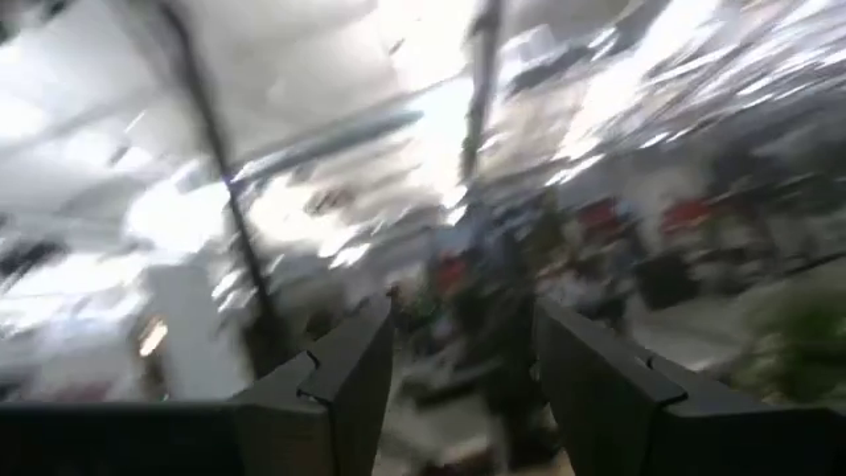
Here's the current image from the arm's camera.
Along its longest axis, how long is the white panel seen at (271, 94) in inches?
Roughly 46.7in.

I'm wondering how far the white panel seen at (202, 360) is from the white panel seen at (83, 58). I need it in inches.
Roughly 117.5in.

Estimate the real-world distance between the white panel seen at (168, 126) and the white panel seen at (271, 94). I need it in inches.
Roughly 29.4in.

